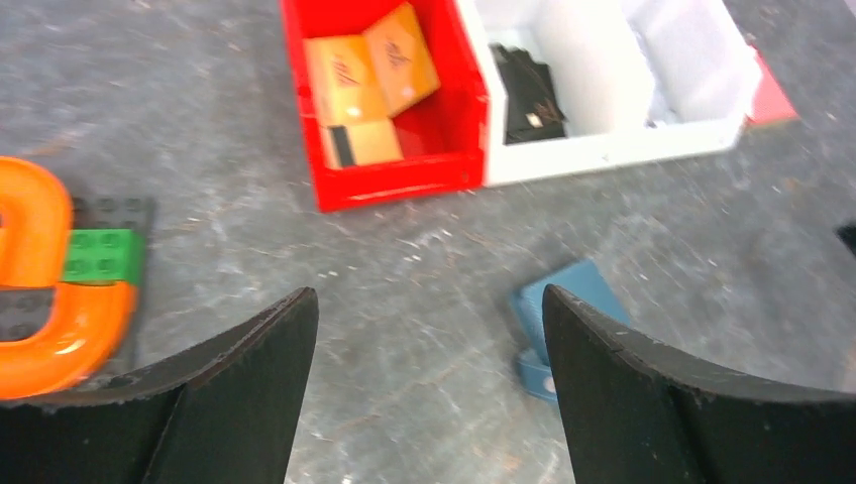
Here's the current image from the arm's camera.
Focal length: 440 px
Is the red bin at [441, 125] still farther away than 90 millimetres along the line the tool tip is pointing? yes
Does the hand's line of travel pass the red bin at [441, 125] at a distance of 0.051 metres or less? no
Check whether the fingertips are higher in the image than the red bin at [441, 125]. no
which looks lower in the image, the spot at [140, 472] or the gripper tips the spot at [140, 472]
